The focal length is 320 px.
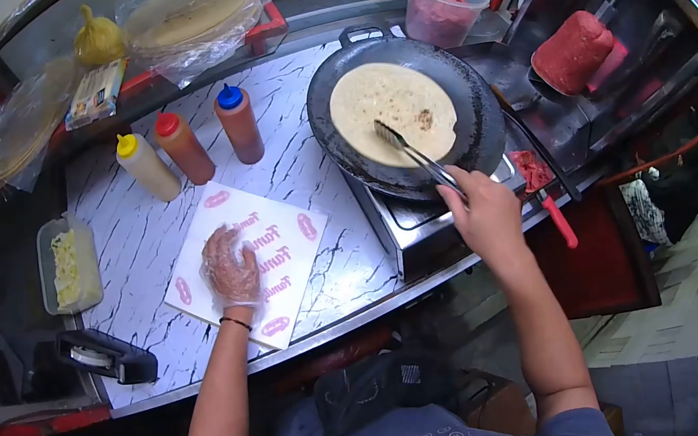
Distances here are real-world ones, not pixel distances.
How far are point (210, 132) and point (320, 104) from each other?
30.6 centimetres

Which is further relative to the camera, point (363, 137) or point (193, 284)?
point (193, 284)

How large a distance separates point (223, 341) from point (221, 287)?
8.8 cm

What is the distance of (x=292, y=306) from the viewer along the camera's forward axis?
1.754 ft

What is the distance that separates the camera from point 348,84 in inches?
19.90

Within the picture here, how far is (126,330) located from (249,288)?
0.998 feet

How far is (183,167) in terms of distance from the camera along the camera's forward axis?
1.691 ft

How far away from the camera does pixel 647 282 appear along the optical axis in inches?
24.53

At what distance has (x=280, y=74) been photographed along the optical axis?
690mm

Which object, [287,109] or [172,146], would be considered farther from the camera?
[287,109]

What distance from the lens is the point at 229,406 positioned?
0.38 metres

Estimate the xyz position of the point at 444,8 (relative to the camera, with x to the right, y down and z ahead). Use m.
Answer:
(0.235, -0.528, 0.650)

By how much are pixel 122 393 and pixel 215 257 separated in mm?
380

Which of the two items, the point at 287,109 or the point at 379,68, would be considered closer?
the point at 379,68

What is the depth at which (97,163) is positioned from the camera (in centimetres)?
59.4

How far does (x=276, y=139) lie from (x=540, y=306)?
1.844 feet

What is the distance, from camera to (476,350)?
152.2 cm

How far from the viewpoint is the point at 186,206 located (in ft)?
1.92

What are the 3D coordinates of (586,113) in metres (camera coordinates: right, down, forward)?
(0.629, -0.279, 0.642)

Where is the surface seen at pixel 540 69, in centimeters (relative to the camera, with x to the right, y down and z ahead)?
(40.4, -31.9, 53.7)

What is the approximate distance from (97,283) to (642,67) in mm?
1281
